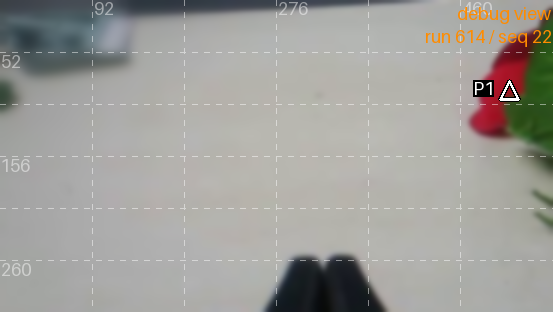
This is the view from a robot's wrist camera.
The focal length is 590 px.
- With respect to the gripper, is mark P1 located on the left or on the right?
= right
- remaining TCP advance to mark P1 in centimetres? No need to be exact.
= 32
